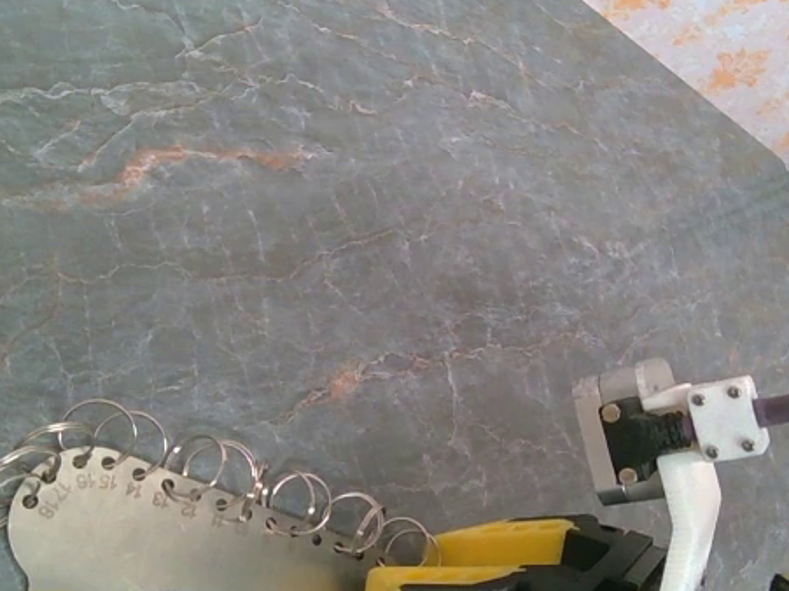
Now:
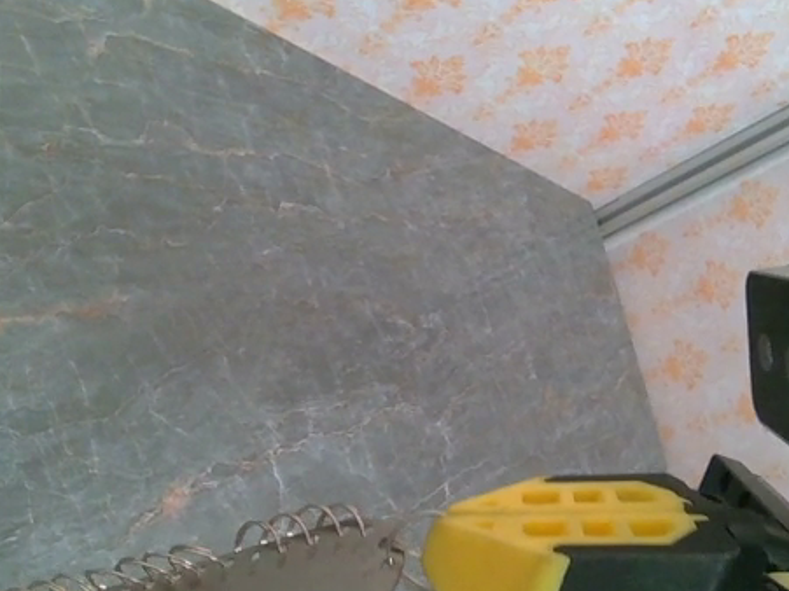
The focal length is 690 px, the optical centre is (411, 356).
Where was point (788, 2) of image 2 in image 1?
out of view
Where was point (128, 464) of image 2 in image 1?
[299, 333]
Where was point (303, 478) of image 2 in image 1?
[477, 389]
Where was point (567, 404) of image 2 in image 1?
[751, 372]
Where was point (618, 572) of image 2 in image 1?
moved
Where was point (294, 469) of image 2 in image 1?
[469, 378]
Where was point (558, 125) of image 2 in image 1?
[770, 58]
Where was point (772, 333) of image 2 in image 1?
moved
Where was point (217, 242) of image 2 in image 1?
[406, 117]
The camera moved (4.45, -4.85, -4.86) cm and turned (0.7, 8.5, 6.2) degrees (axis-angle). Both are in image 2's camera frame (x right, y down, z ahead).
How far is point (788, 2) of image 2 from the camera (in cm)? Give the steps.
Same point in image 1: out of view, so can't triangulate
Depth by eye ≈ 57.4 cm
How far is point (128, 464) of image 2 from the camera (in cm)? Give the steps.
Same point in image 1: (299, 333)
Lens distortion: small
Corrected for the turn = (299, 333) rotated by (-0.7, -8.5, -6.2) degrees = (189, 359)
Parallax in y = 359 - 464 = -105 px
Pixels from centre = 359 - 356 = 3 px
Depth = (focal length · move down - pixels from centre · move ahead) / parallax = (690 · (-4.85) - 3 · (-4.86)) / (-105) = (-3346.5 - (-14.58)) / (-105) = -3331.92 / (-105) = 31.7 cm
